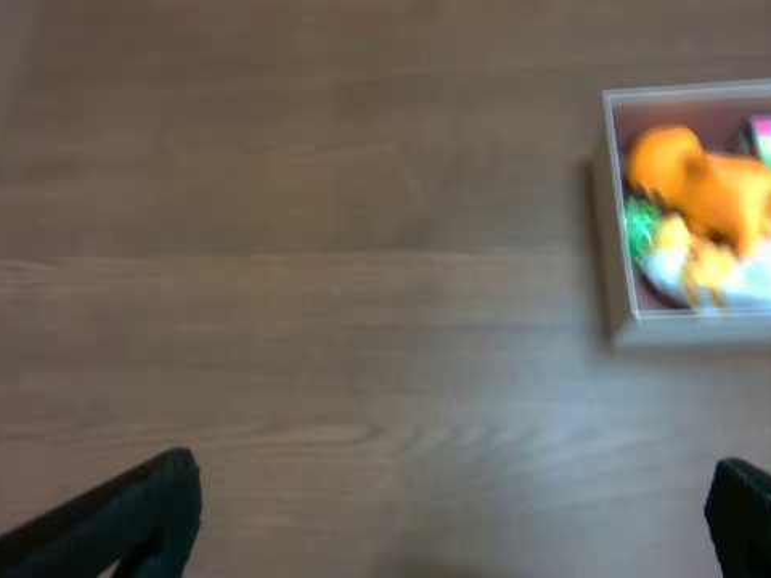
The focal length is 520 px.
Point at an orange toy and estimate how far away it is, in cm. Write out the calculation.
Position in the image: (730, 193)
Edges: (689, 229), (723, 154)
Size in pixels = sqrt((723 - 689)^2 + (229 - 154)^2) = 82 px
Physical size ≈ 6.5 cm
Depth = focal length * physical size / size in pixels = 520 * 6.5 / 82 = 41.2 cm
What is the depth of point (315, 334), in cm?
47.7
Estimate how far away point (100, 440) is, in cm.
46.3
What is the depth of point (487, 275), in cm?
48.0
